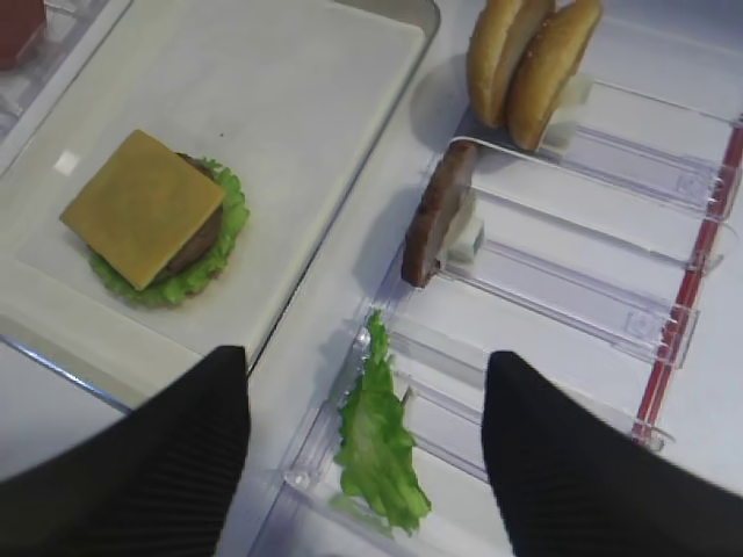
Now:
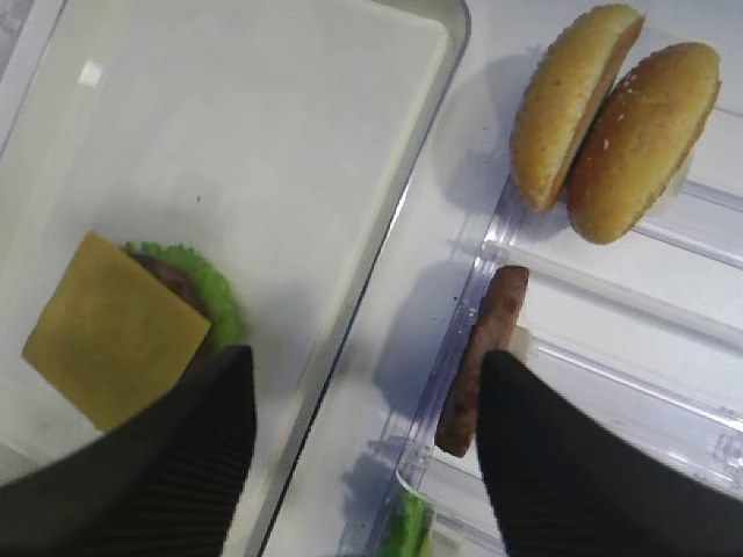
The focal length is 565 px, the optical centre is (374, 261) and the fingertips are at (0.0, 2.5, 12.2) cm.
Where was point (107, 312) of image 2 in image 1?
[141, 185]
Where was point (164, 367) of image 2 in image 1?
[182, 225]
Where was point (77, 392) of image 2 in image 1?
[103, 244]
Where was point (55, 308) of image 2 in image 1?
[96, 182]
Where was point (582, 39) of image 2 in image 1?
out of view
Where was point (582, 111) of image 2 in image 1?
[512, 20]
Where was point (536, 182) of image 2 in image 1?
[483, 74]
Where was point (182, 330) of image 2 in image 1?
[202, 198]
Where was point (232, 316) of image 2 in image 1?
[241, 206]
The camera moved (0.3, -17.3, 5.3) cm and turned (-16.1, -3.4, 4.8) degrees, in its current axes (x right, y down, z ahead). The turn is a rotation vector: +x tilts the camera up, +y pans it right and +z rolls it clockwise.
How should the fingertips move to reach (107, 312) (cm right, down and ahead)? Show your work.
Match in image 1: (141, 185)
Lens distortion: small
With the camera's turn undone = (141, 185) rotated by (16.1, 3.4, -4.8) degrees = (151, 37)
Parallax in y = 37 - 312 = -275 px
Pixels from centre = 37 - 261 = -224 px
Depth = (focal length × move down - pixels from centre × move ahead) / parallax = (565 × (-17.3) - (-224) × 5.3) / (-275) = (-9774.5 - (-1187.2)) / (-275) = -8587.3 / (-275) = 31.2 cm
Right of the camera = (x - centre x) × depth / focal length = (107 - 374) × 31.2 / 565 = -14.7 cm
Down from the camera = (y - centre y) × depth / focal length = (312 - 261) × 31.2 / 565 = 2.8 cm
Offset = (right, down, depth) - fingertips = (-14.7, 2.8, 31.2) - (0.0, 2.5, 12.2) = (-14.7, 0.3, 19.0) cm
Would closing now pinch that exact spot? no
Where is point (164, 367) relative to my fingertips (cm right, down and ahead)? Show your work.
Match in image 1: (182, 225)
Lens distortion: small
With the camera's turn undone = (182, 225) rotated by (16.1, 3.4, -4.8) degrees = (200, 77)
Parallax in y = 77 - 367 = -290 px
Pixels from centre = 77 - 261 = -184 px
Depth = (focal length × move down - pixels from centre × move ahead) / parallax = (565 × (-17.3) - (-184) × 5.3) / (-290) = (-9774.5 - (-975.2)) / (-290) = -8799.3 / (-290) = 30.3 cm
Right of the camera = (x - centre x) × depth / focal length = (164 - 374) × 30.3 / 565 = -11.3 cm
Down from the camera = (y - centre y) × depth / focal length = (367 - 261) × 30.3 / 565 = 5.7 cm
Offset = (right, down, depth) - fingertips = (-11.3, 5.7, 30.3) - (0.0, 2.5, 12.2) = (-11.3, 3.2, 18.1) cm
Would closing now pinch that exact spot? no
